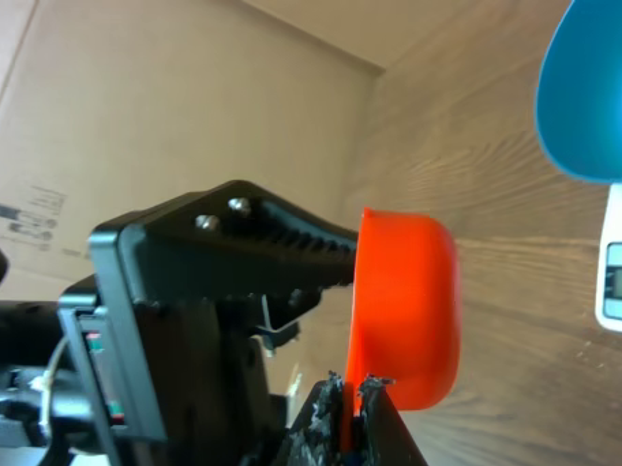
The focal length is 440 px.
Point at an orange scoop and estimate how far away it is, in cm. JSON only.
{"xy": [405, 341], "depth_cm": 10.8}
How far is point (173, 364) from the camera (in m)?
0.136
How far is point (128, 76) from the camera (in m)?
0.814
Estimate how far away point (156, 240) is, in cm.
11.4
